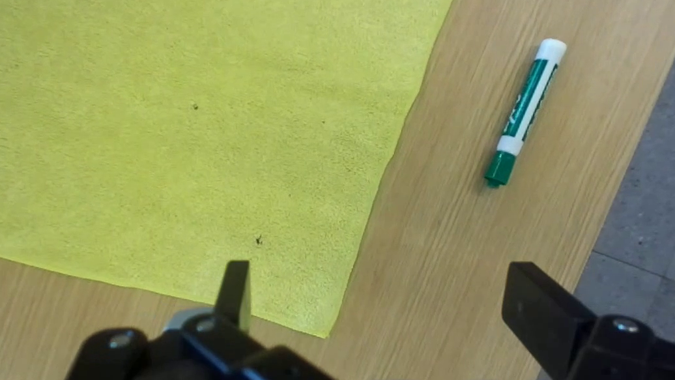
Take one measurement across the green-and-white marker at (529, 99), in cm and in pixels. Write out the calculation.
True span ≈ 12.0 cm
Edges: (491, 187), (556, 39)
Apparent span = √((556 − 491)² + (187 − 39)²) = 162 px
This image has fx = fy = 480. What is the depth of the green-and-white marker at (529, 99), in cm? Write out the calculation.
Depth = focal length × true span ÷ apparent span = 480 × 12.0 ÷ 162 = 35.6 cm
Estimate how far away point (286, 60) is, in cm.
35.3
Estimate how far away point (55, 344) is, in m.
0.359
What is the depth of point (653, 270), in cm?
126.8
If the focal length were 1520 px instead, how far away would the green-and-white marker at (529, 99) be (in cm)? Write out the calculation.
Depth = focal length × true span ÷ apparent span = 1520 × 12.0 ÷ 162 = 112.6 cm
